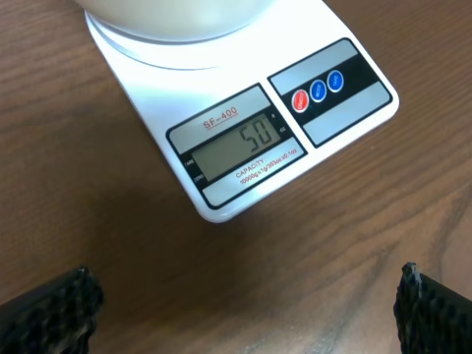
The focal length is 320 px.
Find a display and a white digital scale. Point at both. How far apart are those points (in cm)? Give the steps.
Display: pixel (250, 138), depth ≈ 19.1 cm
White digital scale: pixel (256, 98), depth ≈ 19.7 cm
Offset across the image ≈ 2.5 cm
Depth offset = 19.7 - 19.1 = 0.6 cm
Total distance = √(offset across the image² + depth offset²) = √(2.5² + 0.6²) = 2.6 cm
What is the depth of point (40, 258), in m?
0.18
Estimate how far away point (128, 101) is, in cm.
21.5
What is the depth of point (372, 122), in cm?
20.2
